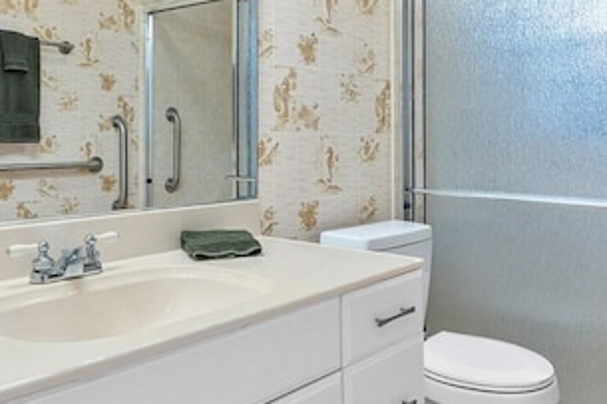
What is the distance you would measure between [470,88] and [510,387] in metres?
0.98

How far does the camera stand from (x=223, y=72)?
1.73m

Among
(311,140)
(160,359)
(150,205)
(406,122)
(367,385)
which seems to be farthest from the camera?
(406,122)

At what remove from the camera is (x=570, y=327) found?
2.03 m

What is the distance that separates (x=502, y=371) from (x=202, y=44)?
3.95ft

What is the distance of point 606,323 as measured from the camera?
1.96 metres

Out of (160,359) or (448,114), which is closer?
(160,359)

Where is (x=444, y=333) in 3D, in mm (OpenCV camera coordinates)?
(457, 418, 2111)

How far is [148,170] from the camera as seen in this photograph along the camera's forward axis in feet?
5.17

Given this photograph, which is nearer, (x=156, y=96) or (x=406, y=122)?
(x=156, y=96)

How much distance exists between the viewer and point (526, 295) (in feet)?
6.96

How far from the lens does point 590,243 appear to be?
195 centimetres

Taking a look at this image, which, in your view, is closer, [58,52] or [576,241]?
[58,52]

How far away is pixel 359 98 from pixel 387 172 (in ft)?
0.99

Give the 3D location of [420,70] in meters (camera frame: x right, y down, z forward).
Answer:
(0.43, -0.48, 2.30)

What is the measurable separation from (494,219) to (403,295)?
85 cm

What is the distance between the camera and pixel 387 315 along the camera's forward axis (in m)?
1.39

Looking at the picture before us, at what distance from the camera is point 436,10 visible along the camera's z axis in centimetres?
224

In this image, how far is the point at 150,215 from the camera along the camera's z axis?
156cm

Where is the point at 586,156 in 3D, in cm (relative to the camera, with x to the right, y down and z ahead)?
(85, -14, 192)

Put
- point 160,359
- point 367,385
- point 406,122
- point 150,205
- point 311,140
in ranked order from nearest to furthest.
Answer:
point 160,359
point 367,385
point 150,205
point 311,140
point 406,122

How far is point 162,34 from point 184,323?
2.75 ft

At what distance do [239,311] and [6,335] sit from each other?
16.8 inches
